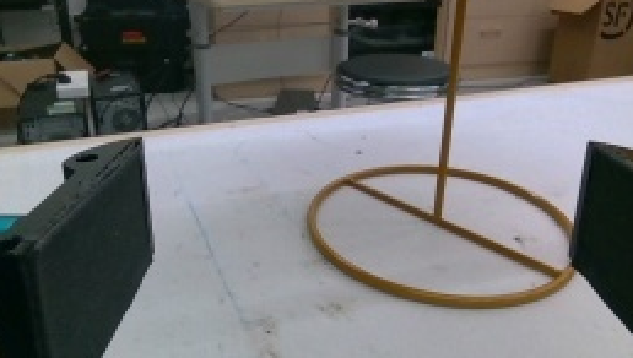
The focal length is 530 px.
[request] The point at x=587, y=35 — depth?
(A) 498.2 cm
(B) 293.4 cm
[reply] B
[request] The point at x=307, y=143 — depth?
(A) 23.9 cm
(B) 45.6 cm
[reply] B
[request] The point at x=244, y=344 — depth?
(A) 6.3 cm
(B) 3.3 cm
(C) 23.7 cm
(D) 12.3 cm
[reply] C
